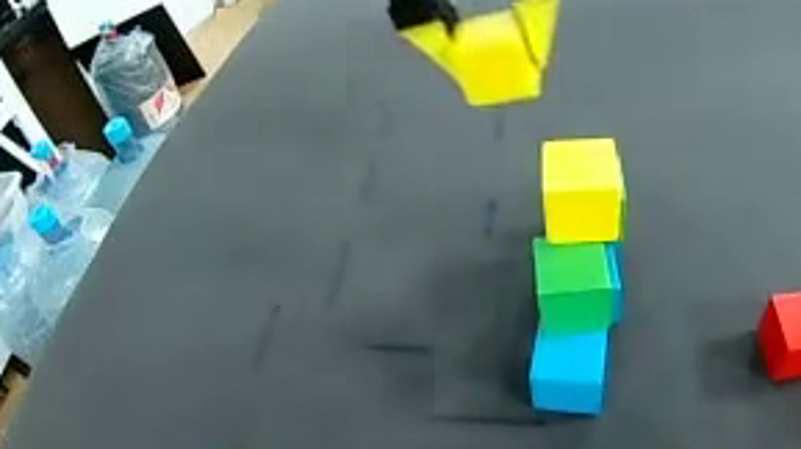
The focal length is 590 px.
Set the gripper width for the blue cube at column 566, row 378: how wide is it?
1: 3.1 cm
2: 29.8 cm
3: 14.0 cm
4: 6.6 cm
1
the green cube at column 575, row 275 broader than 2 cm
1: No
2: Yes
2
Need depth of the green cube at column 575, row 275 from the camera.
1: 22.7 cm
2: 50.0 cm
1
